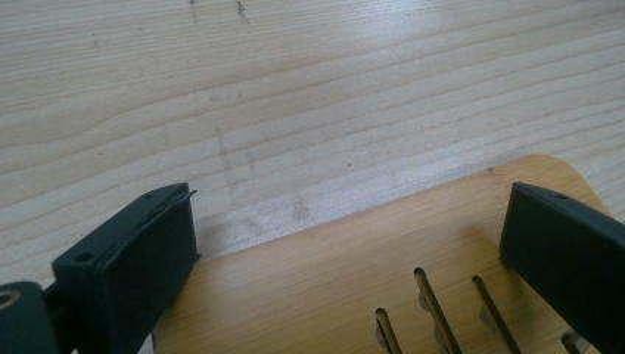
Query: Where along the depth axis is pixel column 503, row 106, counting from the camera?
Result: 13.1 cm
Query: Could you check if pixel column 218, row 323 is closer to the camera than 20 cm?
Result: yes
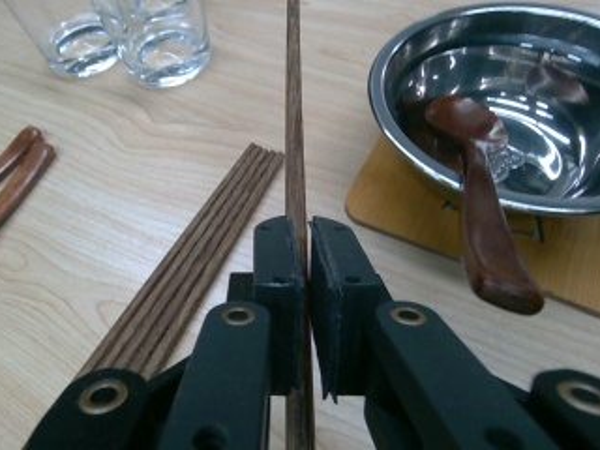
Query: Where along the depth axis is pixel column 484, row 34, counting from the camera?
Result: 22.7 cm
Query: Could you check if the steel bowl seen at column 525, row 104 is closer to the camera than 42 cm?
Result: yes
